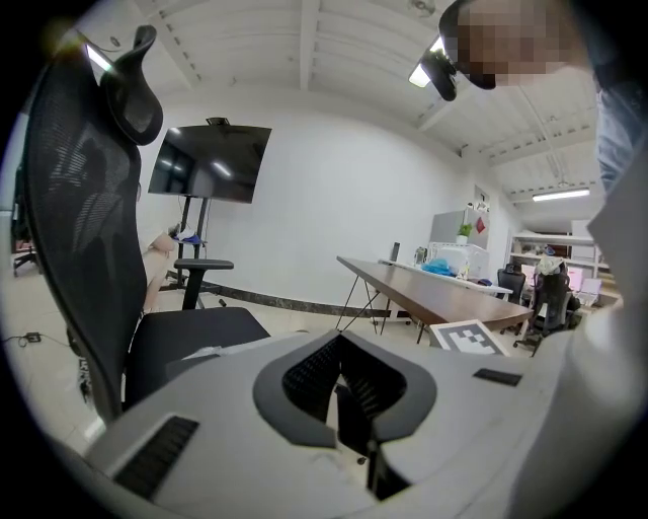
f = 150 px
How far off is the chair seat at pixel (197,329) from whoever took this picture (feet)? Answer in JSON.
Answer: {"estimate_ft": 1.3}
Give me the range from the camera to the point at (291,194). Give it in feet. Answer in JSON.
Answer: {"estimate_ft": 4.7}
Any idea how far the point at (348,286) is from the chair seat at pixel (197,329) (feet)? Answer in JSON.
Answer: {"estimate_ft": 4.6}
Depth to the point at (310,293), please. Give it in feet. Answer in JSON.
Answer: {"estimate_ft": 5.1}
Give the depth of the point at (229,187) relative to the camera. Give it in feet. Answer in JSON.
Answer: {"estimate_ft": 3.3}
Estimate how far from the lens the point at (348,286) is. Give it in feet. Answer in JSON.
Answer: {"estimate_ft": 5.4}
